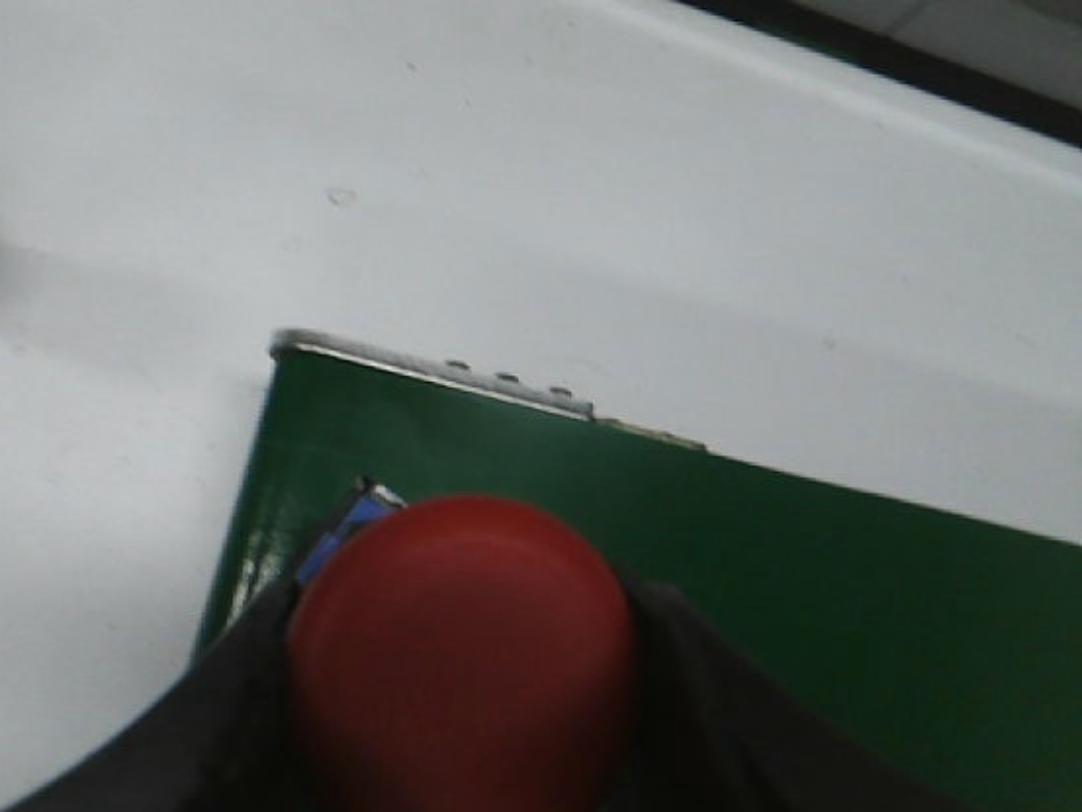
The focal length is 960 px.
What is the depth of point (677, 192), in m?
0.34
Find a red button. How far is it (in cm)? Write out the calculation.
Location: (462, 640)
Endpoints: (292, 684), (631, 684)
Span in pixels = 631 - 292 = 339 px
Physical span: about 3.7 cm
Depth = focal length * physical span / span in pixels = 960 * 3.7 / 339 = 10.5 cm
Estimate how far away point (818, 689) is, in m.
0.24
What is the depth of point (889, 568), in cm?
25.2
